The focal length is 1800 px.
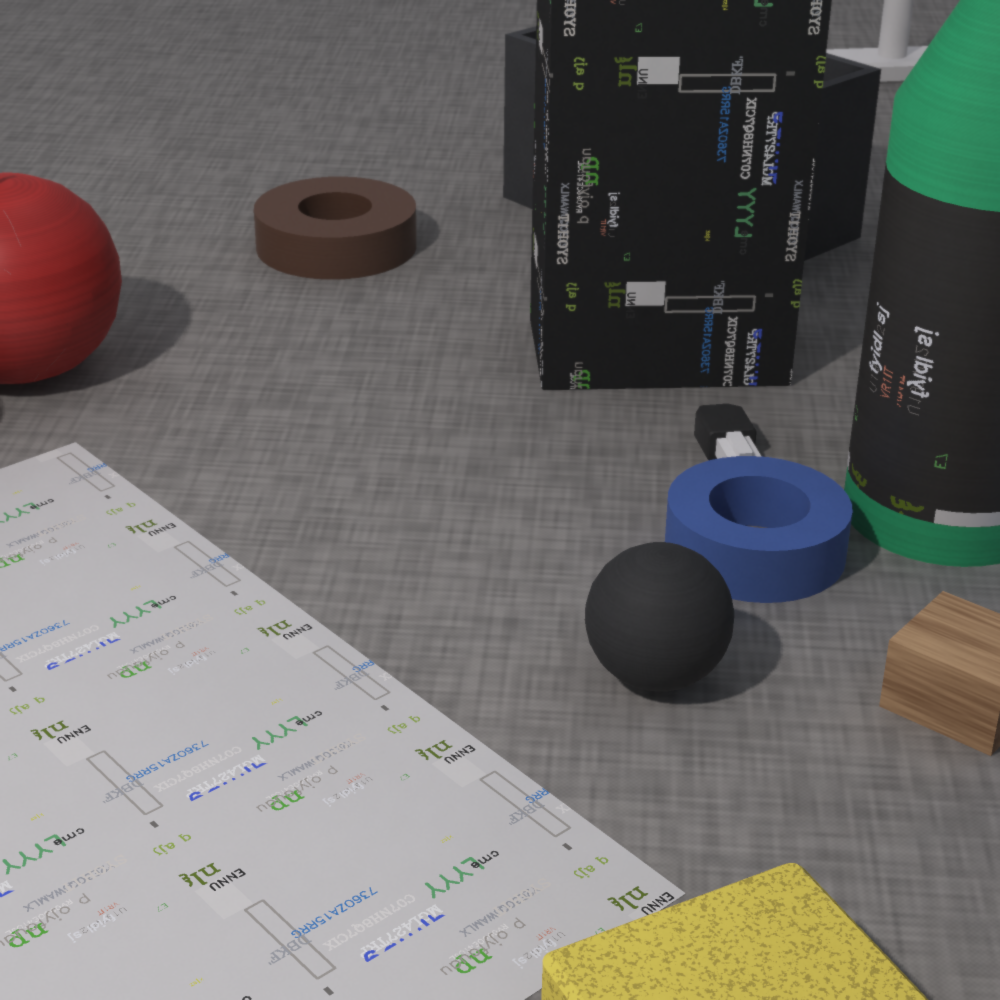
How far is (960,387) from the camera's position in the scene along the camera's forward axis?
540mm

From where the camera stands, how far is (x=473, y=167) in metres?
0.87

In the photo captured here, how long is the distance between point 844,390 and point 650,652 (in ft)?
0.72

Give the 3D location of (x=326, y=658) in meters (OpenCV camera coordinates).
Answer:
(-0.051, 0.046, 0.525)

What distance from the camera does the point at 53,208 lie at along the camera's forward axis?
2.096 feet

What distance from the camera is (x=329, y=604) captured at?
0.55 m

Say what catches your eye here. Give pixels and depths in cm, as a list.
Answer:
- ball (659,616): 48.7 cm

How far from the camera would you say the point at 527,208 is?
2.708ft

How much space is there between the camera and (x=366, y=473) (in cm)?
61.7

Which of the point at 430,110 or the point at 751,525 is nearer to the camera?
the point at 751,525

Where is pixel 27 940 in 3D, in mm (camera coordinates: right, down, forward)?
(-112, 105, 427)

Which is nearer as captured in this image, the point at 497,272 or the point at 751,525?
the point at 751,525

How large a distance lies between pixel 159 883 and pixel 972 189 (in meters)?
0.29

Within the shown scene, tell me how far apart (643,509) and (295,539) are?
0.380 feet

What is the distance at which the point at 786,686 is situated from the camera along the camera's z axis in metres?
0.52

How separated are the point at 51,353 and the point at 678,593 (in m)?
0.27

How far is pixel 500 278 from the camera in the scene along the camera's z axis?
0.76 m

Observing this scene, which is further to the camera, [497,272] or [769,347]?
[497,272]
